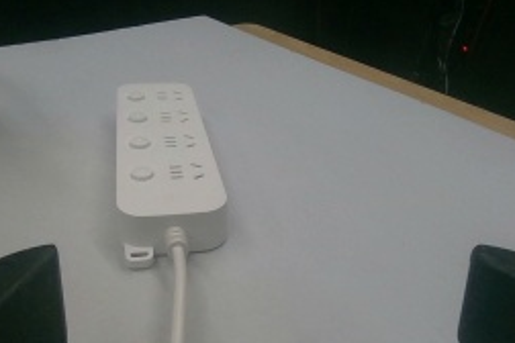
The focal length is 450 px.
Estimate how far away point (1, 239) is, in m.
0.276
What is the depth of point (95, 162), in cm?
35.5
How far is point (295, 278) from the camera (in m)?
0.262
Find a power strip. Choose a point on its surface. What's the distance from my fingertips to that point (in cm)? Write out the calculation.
Where the fingertips would meet: pixel (249, 260), depth ≈ 11.2 cm
Power strip: pixel (170, 194), depth ≈ 26.9 cm
Ahead = object depth - fingertip depth = 26.9 - 11.2 = 15.7 cm
Right of the fingertips ≈ -3.5 cm
Down from the fingertips ≈ -3.0 cm
Distance = √(ahead² + right² + down²) = √(15.7² + (-3.5)² + (-3.0)²) = 16.4 cm
